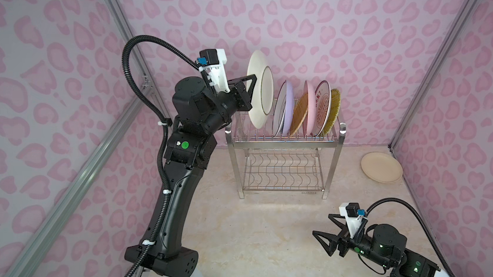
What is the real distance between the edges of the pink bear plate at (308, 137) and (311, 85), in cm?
16.8
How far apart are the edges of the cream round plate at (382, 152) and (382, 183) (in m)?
0.20
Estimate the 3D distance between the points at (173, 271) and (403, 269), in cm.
51.3
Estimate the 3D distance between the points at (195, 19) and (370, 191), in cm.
101.3
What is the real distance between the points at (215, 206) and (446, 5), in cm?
116.3
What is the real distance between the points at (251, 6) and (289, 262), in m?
0.94
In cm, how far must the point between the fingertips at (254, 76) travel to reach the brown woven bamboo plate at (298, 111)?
33.1
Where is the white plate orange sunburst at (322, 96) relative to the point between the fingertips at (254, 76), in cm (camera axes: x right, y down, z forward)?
22.9, -3.1, 25.6
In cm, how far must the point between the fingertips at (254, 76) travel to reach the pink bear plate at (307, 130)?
26.5
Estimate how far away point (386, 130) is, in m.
1.19
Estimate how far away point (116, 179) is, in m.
0.78
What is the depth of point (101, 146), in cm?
68.6
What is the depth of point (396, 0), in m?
0.76
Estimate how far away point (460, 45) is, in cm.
81.2
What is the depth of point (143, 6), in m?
0.76
